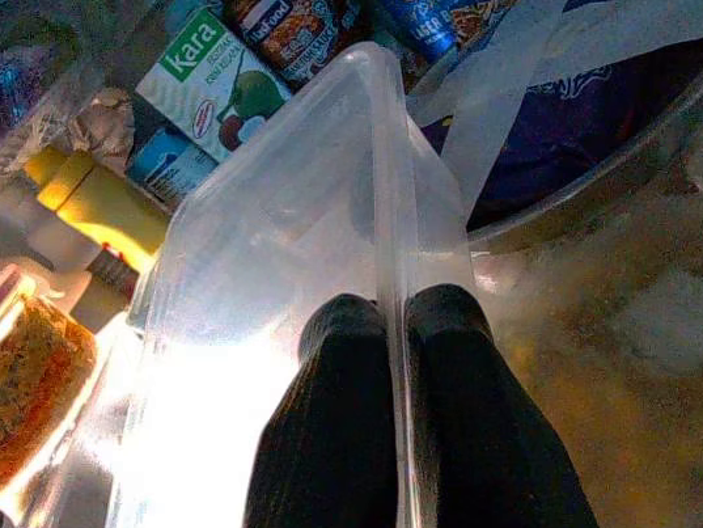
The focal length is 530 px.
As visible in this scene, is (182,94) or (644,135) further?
(182,94)

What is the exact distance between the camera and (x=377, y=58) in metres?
0.15

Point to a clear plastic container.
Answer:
[263, 284]

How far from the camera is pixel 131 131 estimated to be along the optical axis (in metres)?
0.34

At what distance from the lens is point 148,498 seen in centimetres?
17.8

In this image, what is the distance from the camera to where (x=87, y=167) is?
0.29 meters

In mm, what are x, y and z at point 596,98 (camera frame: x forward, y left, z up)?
(155, -71, 48)

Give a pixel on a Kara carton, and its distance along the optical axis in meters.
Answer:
(216, 79), 0.292 meters

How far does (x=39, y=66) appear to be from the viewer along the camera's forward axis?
0.24 m

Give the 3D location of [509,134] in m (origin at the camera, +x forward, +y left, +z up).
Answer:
(0.171, -0.051, 0.042)

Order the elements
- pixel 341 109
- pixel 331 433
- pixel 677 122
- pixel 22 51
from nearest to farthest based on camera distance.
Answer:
pixel 331 433 → pixel 677 122 → pixel 341 109 → pixel 22 51

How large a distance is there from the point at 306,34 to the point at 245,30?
0.113 ft

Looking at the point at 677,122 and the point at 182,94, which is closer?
the point at 677,122

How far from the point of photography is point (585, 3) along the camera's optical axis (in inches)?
7.13

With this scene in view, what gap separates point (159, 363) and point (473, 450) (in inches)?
6.61

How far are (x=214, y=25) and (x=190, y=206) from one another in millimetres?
125

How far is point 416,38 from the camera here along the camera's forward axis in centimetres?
27.0

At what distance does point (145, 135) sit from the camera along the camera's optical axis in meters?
0.34

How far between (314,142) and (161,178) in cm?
18.8
